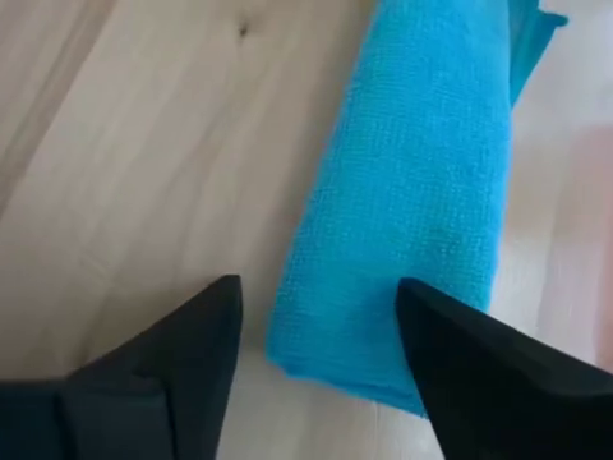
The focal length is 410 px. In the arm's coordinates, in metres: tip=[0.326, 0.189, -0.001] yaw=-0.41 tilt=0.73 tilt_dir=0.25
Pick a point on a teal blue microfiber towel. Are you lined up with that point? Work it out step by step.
Teal blue microfiber towel: pixel (406, 208)
Spot straight below the gripper: (325, 300)
Error right in the image ≈ 0.021 m
Error up in the image ≈ 0.025 m
Image right, in the arm's axes = (cos(yaw), sin(yaw)) = (cos(-0.41), sin(-0.41)) = (0.917, -0.399)
Image up, in the arm's axes = (-sin(yaw), cos(yaw)) = (0.399, 0.917)
Move = error right × image right + error up × image up = 0.021 × (0.917, -0.399) + 0.025 × (0.399, 0.917) = (0.029, 0.015) m
Goal = tip + move = (0.326, 0.189) + (0.029, 0.015) = (0.355, 0.204) m
Distance to move = √(0.029² + 0.015²) = 0.033 m
Lined up (within 0.02 m)? 0.033 ≥ 0.02, so no
